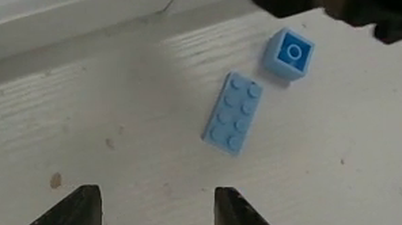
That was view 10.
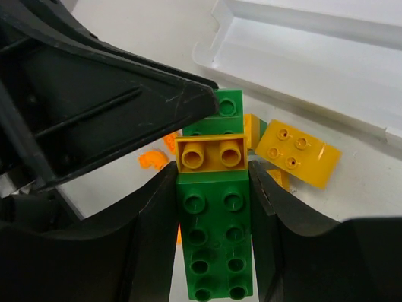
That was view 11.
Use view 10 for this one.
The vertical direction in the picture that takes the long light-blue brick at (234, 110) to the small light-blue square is up.
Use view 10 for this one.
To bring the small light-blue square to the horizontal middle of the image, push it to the left.
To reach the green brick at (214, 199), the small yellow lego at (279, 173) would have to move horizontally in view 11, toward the left.
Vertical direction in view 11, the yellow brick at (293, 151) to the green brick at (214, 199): down.
